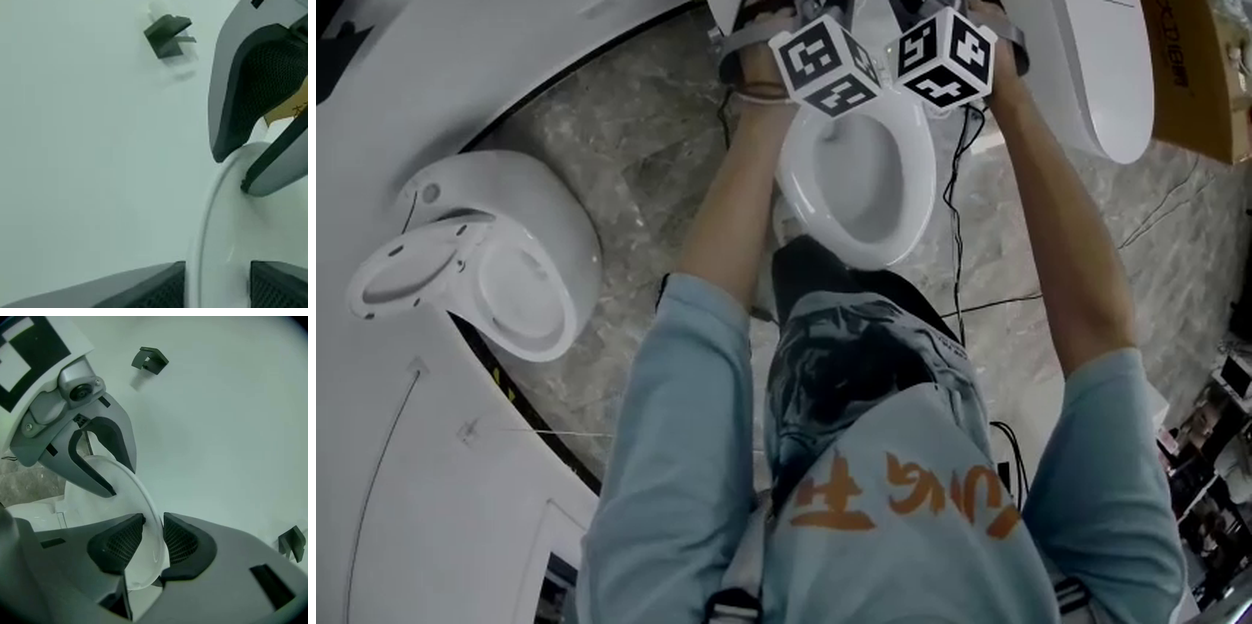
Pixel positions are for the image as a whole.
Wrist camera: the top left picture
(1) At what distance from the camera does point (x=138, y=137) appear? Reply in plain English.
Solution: Looks like 47.5 cm.
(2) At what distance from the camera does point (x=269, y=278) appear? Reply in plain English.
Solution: Looks like 7.0 cm.
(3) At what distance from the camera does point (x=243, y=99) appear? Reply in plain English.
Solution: Looks like 10.7 cm.
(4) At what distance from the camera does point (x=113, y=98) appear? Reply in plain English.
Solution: Looks like 45.7 cm.
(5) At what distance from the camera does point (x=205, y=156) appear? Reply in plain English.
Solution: Looks like 63.9 cm.
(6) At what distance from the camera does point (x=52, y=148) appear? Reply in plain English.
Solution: Looks like 34.2 cm.
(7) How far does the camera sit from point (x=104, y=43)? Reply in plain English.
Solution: That's 47.5 cm.
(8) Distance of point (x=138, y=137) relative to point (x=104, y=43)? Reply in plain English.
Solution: Roughly 24.9 cm in a straight line.
